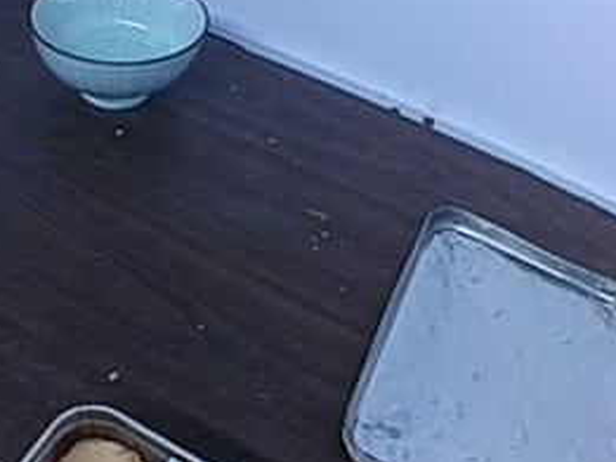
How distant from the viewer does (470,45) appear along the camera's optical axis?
0.55 m

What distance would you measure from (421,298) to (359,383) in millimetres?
75

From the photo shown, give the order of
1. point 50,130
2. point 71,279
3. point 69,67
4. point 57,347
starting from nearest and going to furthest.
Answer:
point 57,347
point 71,279
point 69,67
point 50,130

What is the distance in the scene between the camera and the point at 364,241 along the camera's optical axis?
46.6 cm

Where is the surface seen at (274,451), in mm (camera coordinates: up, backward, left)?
(-101, -360, 15)

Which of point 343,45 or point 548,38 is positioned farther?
point 343,45

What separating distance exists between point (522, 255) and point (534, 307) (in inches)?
1.47

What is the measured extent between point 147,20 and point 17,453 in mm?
307

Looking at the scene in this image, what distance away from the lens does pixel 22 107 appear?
1.601 feet

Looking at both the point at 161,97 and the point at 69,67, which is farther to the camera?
the point at 161,97

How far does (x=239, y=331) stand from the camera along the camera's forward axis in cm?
40.3

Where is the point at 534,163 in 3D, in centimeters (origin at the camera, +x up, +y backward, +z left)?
(5.1, -58.2, -16.9)

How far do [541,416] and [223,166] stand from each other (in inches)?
9.30

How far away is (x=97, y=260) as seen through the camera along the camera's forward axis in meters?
0.41

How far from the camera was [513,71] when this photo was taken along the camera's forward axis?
1.786 ft

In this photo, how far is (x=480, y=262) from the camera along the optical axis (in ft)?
1.54

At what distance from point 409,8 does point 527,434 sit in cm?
30.6

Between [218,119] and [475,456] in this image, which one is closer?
[475,456]

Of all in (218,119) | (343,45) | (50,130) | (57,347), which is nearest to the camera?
(57,347)

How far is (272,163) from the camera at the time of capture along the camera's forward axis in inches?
19.54

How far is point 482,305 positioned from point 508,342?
0.03 m

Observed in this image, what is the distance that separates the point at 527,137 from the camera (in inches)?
22.45

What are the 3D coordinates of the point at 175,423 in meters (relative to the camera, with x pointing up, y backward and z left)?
(-0.088, -0.358, 0.061)
